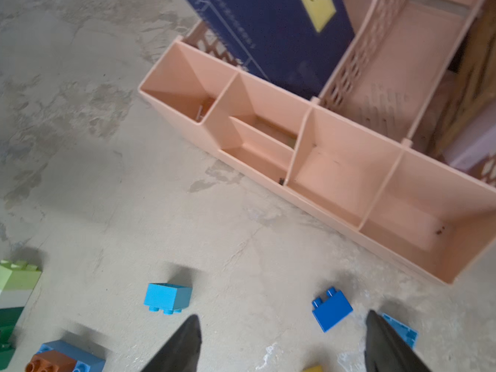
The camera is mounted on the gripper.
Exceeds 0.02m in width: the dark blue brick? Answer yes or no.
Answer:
yes
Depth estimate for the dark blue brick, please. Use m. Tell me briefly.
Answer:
Around 0.220m.
